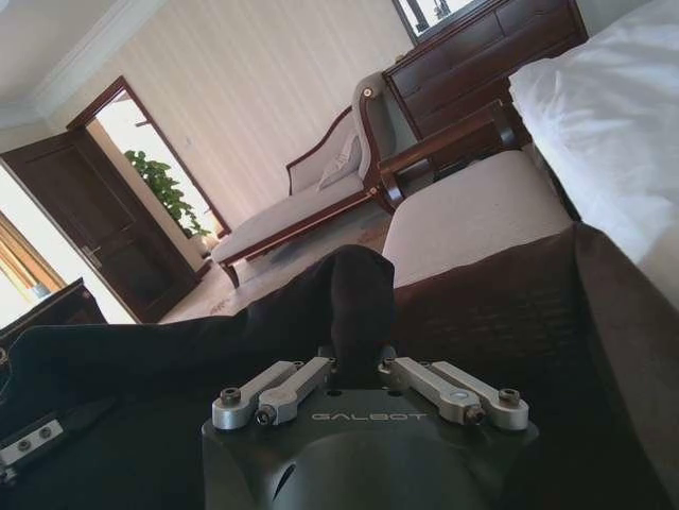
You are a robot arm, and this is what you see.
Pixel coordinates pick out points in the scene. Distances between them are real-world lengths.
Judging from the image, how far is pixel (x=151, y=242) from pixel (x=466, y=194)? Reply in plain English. Best guess: 3.81 metres.
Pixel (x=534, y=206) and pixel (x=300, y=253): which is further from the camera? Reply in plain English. The more distant is pixel (x=300, y=253).
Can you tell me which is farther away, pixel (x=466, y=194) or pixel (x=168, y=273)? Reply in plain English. The farther one is pixel (x=168, y=273).
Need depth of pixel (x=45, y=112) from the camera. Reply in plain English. That's 4.02 metres.
